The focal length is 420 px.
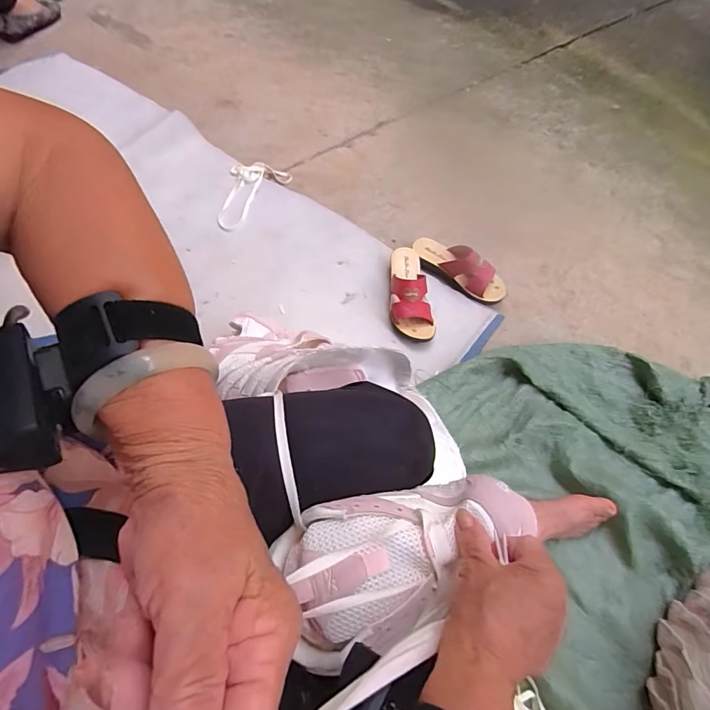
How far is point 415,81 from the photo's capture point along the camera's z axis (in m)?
1.34

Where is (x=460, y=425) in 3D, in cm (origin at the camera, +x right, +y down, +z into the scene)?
(19.4, 13.0, 77.4)

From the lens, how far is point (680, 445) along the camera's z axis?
0.77 metres

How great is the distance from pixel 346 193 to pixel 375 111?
1.259 ft

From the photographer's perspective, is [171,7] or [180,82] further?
[171,7]

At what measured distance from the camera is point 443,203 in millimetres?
1067

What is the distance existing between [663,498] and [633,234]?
66.5 cm

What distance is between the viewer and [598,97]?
1.36 m

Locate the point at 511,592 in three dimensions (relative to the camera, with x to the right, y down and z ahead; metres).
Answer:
(0.097, 0.147, 0.261)

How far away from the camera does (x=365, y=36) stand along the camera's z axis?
145.6cm

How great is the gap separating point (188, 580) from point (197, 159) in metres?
1.18

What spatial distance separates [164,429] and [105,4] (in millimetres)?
1916

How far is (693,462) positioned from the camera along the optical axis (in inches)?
29.60

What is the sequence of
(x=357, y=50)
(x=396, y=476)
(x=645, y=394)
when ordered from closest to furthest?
(x=396, y=476) → (x=645, y=394) → (x=357, y=50)

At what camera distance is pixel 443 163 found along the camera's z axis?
115.1 cm

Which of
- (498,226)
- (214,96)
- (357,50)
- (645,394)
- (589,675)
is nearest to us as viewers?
(589,675)

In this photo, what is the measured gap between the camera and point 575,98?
1.33m

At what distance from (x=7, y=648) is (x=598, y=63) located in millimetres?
1975

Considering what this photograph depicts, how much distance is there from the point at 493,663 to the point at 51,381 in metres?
0.27

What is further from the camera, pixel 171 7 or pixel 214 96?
pixel 171 7

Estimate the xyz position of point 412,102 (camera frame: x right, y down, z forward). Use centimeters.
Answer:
(18.5, -80.5, 134.5)

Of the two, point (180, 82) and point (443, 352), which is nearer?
point (443, 352)

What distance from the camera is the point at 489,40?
1489 mm
